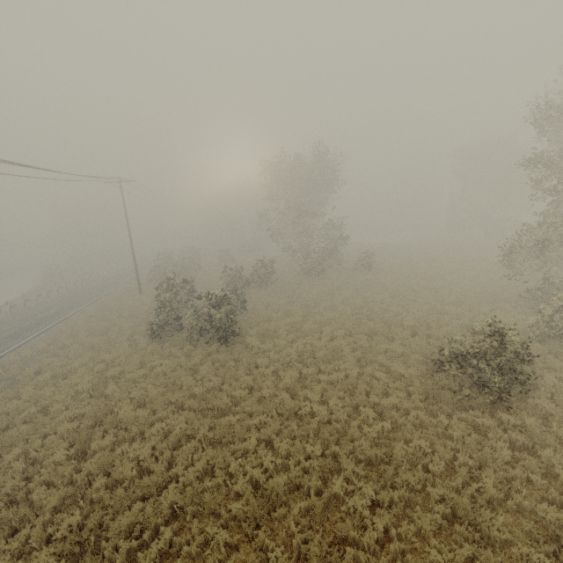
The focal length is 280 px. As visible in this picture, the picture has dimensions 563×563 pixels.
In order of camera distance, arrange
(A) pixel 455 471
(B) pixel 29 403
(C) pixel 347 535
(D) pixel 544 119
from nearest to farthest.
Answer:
(C) pixel 347 535, (A) pixel 455 471, (B) pixel 29 403, (D) pixel 544 119

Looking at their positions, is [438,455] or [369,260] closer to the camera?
[438,455]

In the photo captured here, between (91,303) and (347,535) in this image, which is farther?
(91,303)

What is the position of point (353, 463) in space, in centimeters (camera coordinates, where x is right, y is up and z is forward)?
(196, -498, 771)

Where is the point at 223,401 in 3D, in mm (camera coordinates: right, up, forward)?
(-2205, -4596, 10773)

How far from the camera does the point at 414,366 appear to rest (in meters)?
12.3

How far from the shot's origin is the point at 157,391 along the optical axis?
12.4 metres

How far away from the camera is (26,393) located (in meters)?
13.2

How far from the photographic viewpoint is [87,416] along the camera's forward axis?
36.6 ft

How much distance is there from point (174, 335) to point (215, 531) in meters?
13.2

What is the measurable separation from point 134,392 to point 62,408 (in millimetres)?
2835

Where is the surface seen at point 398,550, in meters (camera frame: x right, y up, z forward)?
(2.42, -5.58, 5.85)

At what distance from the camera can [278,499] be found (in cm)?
719

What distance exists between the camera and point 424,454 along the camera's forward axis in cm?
805

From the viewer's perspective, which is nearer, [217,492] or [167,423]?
[217,492]

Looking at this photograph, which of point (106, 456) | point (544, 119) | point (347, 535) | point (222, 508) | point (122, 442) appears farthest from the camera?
point (544, 119)

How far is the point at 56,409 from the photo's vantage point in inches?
465
